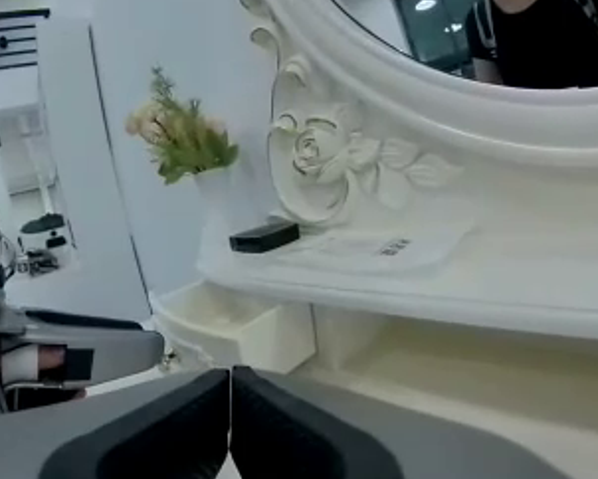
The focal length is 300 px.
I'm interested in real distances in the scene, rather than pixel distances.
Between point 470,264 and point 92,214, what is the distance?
4.211 ft

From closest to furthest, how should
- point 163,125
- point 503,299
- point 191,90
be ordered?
point 503,299 < point 163,125 < point 191,90

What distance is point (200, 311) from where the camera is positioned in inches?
12.33

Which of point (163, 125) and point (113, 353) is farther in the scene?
point (163, 125)

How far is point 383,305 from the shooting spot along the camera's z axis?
0.566 feet

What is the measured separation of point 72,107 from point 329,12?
124.0 centimetres

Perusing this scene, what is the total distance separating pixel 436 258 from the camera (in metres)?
0.202

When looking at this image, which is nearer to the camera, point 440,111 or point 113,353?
point 113,353

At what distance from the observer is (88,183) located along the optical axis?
40.13 inches

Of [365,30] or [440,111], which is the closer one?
[440,111]

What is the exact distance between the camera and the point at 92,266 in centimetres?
104.7

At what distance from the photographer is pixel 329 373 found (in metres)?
0.242

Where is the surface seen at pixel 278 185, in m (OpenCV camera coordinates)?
(-0.025, -0.067, 0.367)

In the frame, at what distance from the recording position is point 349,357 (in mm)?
253

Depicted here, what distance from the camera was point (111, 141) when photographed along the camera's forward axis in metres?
1.051

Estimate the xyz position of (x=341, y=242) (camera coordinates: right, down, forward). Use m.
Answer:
(0.041, 0.003, 0.290)

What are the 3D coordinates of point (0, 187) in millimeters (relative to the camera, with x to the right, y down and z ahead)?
(-2948, -506, 2051)

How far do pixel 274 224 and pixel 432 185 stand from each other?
0.190 meters

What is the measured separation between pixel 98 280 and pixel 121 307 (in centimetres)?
16.4

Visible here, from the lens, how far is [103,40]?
85.1cm

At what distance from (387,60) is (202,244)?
0.342 meters

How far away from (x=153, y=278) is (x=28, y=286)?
0.518 m

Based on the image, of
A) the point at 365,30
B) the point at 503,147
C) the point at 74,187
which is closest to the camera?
the point at 503,147
